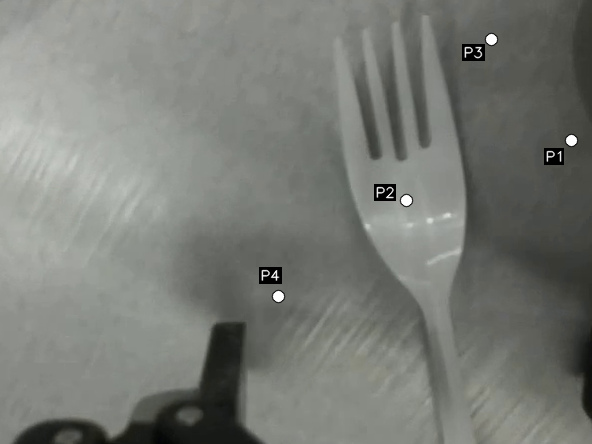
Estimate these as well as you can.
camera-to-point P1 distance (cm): 15.2
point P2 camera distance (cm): 15.6
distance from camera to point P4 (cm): 16.5
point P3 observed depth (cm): 14.7
